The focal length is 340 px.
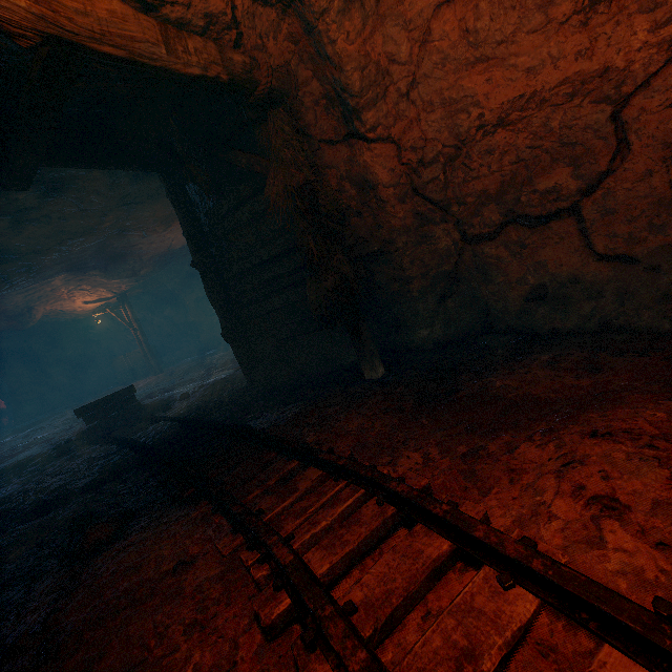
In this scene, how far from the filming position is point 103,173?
6758 millimetres

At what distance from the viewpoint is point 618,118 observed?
2.93 metres

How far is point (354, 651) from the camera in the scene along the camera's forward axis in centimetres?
122

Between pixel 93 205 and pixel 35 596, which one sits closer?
pixel 35 596

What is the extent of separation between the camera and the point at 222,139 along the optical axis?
482cm

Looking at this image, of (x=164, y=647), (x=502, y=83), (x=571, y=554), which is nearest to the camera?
(x=571, y=554)

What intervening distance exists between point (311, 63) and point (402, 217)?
2077 mm

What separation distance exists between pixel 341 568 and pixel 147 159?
608 centimetres

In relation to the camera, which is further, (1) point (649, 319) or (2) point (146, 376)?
(2) point (146, 376)

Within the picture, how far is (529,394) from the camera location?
2951mm

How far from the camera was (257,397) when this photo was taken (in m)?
5.87

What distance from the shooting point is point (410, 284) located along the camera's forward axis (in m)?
4.75

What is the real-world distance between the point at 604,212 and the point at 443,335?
7.48ft

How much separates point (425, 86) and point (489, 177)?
1.20 m

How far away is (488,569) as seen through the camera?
143 cm

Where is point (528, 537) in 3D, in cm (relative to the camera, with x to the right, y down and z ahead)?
(86, 90, 150)

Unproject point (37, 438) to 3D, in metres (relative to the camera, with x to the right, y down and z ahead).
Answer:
(-9.97, 3.42, 11.22)

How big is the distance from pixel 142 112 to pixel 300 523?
5.31 metres

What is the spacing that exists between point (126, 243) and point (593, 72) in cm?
1237

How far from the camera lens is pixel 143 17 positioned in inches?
103

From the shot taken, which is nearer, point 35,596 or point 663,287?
point 35,596

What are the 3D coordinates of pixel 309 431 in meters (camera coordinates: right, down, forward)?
(-0.28, 0.99, 3.52)

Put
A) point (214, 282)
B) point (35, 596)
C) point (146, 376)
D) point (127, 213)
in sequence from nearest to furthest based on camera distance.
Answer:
point (35, 596), point (214, 282), point (127, 213), point (146, 376)
